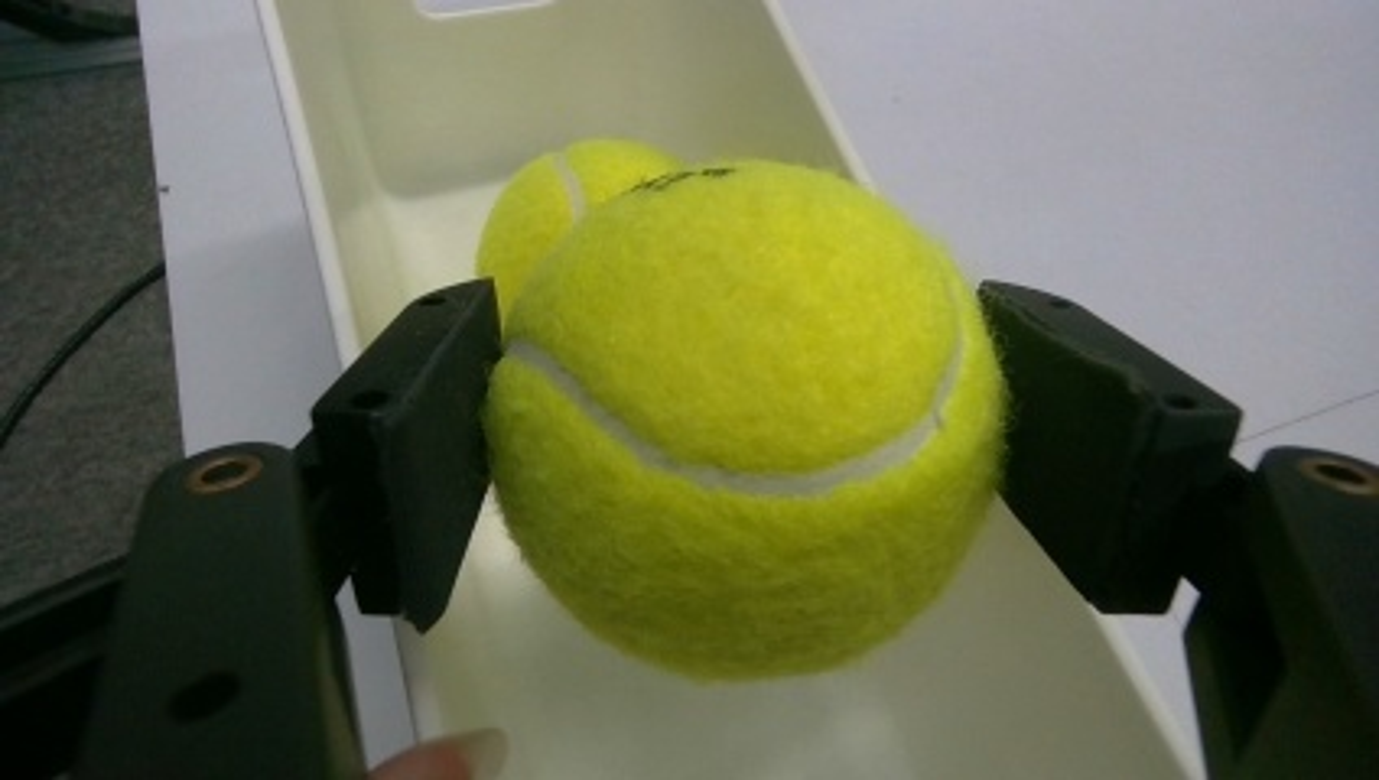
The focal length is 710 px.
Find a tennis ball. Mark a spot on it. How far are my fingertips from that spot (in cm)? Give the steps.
Where the fingertips would meet: pixel (720, 359), depth ≈ 10.8 cm
Tennis ball: pixel (749, 391), depth ≈ 6.2 cm
Forward = object depth - fingertip depth = 6.2 - 10.8 = -4.6 cm
Right of the fingertips ≈ 0.1 cm
Down from the fingertips ≈ 0.5 cm
Total distance = sqrt(forward^2 + right^2 + down^2) = sqrt((-4.6)^2 + 0.1^2 + 0.5^2) = 4.6 cm
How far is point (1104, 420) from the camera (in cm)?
7.8
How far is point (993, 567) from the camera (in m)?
0.13
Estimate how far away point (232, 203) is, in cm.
22.0
